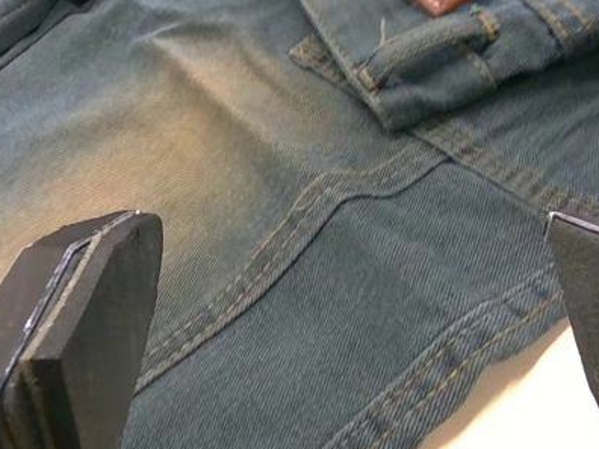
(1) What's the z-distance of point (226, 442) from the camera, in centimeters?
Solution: 18.4 cm
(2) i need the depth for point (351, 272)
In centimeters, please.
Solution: 20.8 cm
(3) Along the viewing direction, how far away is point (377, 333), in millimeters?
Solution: 192 mm
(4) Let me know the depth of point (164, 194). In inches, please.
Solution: 9.9 in
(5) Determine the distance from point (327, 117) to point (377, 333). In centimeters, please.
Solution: 10.0 cm
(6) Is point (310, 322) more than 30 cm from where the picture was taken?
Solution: no
